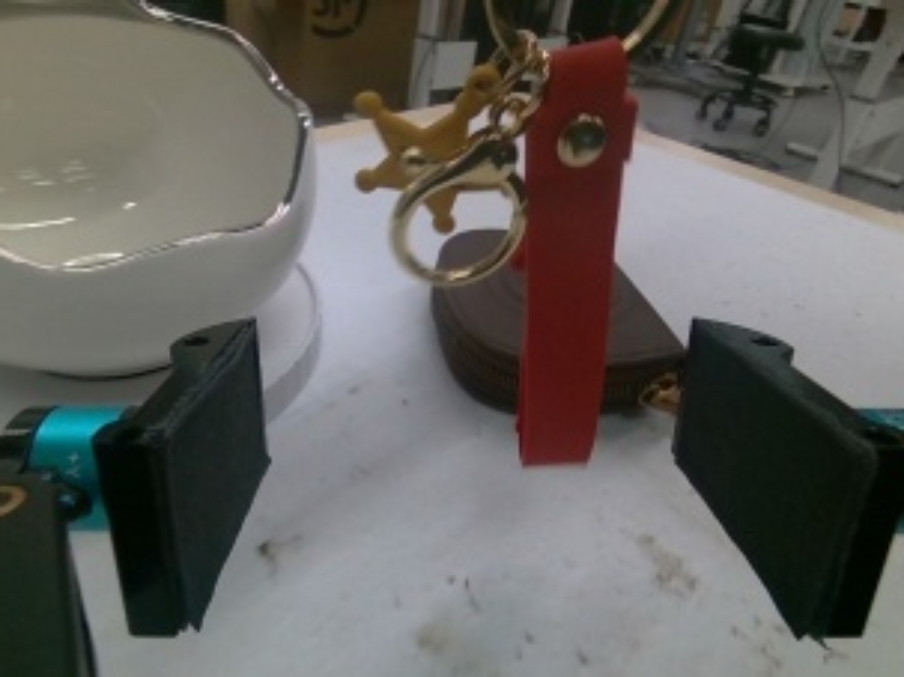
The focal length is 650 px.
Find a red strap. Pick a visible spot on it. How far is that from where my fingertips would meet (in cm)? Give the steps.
Where the fingertips would meet: pixel (470, 401), depth ≈ 11.4 cm
Red strap: pixel (574, 195), depth ≈ 11.7 cm
Forward = object depth − fingertip depth = 11.7 − 11.4 = 0.3 cm
Right of the fingertips ≈ 1.9 cm
Down from the fingertips ≈ -3.7 cm
Total distance = √(forward² + right² + down²) = √(0.3² + 1.9² + (-3.7)²) = 4.2 cm
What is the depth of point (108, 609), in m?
0.161
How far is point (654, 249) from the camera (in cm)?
38.9
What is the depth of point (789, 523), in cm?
8.0
